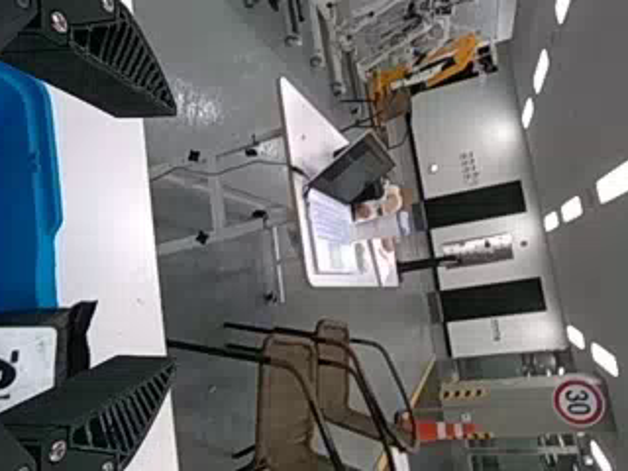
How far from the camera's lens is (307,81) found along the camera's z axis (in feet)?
11.989

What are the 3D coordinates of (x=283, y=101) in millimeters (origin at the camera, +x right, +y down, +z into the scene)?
(-82, -370, 1175)

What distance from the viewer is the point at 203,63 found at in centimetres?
218.4

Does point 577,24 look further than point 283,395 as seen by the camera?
Yes

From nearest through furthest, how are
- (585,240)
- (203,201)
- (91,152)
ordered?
1. (91,152)
2. (203,201)
3. (585,240)

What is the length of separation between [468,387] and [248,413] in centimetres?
640.9

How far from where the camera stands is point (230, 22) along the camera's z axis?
2.550 m

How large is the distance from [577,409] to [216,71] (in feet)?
14.258

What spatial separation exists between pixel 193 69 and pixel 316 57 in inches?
80.44

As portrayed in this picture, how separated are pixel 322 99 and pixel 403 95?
99.7 cm

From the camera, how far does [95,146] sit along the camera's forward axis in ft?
1.507

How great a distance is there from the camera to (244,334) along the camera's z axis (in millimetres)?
2057

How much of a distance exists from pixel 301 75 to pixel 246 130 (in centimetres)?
131.2

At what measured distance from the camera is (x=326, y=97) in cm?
412.2

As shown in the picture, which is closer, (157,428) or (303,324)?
(157,428)

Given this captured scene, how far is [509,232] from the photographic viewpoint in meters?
8.324

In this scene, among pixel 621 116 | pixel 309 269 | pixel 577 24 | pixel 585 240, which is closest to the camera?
pixel 309 269

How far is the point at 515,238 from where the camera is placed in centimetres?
831.8

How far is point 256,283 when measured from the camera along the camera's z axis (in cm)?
223.5

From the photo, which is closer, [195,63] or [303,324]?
[195,63]

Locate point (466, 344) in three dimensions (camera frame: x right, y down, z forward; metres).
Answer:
(3.284, 2.352, 9.043)

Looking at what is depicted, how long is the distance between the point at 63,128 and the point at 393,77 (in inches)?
246.56

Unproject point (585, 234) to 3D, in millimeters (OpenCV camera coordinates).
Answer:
(3893, -13, 5899)
